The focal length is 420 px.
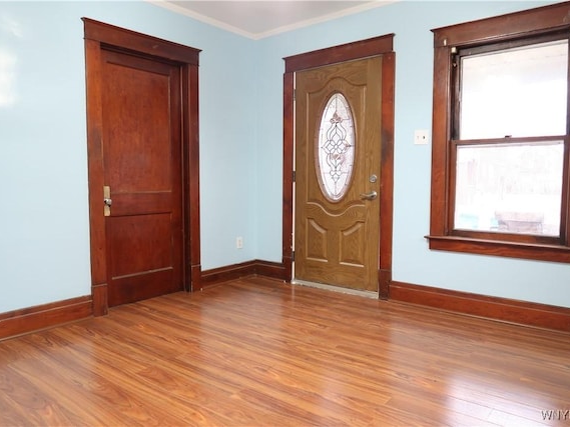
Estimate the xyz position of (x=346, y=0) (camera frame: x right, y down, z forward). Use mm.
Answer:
(510, -1785, 3488)

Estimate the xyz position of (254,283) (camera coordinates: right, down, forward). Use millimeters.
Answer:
(-304, 707, 4188)

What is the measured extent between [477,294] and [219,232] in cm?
236

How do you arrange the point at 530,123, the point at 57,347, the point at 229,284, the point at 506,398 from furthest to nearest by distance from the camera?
the point at 229,284 > the point at 530,123 > the point at 57,347 > the point at 506,398

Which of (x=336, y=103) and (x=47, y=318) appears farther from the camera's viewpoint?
(x=336, y=103)

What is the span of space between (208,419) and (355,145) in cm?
266

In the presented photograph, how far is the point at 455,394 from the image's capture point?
2.00 meters

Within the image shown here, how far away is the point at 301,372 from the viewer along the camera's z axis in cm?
223

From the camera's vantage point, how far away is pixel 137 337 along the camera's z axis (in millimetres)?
2708

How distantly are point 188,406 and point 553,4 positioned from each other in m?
3.30

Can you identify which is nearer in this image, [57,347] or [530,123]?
[57,347]

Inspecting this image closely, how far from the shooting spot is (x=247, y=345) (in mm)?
2591

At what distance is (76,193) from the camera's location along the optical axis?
9.80 ft

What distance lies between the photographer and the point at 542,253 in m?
2.90

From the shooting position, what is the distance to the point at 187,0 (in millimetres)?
3472

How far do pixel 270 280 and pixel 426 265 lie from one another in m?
1.61

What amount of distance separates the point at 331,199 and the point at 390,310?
1161 millimetres

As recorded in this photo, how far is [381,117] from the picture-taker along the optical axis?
357 cm

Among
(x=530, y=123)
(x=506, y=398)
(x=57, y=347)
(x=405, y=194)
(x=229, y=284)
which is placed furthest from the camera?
(x=229, y=284)

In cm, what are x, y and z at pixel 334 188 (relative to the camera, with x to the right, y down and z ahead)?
(46, -23, 391)

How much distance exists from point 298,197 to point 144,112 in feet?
5.35

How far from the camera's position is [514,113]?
304 centimetres

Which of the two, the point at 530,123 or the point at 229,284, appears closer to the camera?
the point at 530,123
